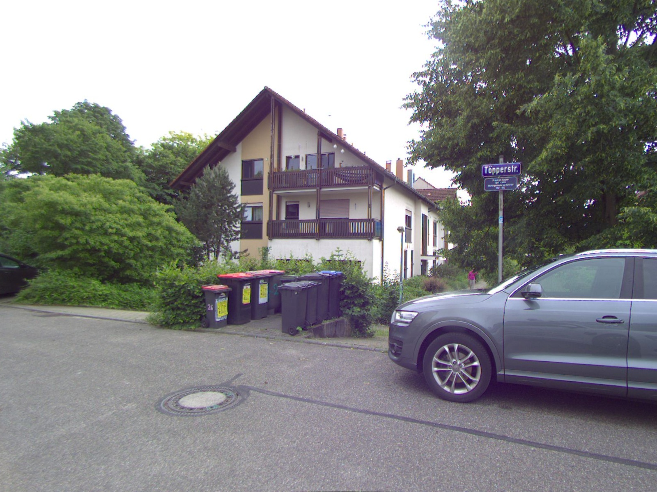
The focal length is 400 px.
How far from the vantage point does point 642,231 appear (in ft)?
19.9

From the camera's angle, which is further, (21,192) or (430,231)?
(430,231)

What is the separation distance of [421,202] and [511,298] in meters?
28.4

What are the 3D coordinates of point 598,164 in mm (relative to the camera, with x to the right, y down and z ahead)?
(4345, -1257, 6291)

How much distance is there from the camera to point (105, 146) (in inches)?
1321

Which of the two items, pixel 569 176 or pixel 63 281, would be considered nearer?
pixel 569 176

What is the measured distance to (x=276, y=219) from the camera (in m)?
24.1

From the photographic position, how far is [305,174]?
25434 millimetres

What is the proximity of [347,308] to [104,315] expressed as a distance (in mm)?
5744

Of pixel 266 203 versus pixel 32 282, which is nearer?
pixel 32 282

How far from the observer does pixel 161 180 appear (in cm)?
4041

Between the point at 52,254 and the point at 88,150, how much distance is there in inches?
748

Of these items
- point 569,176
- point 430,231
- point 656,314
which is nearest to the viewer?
point 656,314

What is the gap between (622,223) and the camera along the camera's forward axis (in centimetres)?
670

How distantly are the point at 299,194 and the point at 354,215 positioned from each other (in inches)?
183

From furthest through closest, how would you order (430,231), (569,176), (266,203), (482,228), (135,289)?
(430,231), (266,203), (135,289), (482,228), (569,176)

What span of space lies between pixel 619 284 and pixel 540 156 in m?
3.10

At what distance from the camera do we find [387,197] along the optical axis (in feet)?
80.7

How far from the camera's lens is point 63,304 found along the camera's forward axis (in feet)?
39.9

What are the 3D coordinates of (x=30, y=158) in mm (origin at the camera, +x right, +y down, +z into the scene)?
(-19294, -5477, 27273)

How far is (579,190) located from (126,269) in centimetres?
1389

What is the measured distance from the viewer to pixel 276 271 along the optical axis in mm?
10094

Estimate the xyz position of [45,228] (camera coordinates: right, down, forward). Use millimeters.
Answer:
(-8651, -521, 12846)
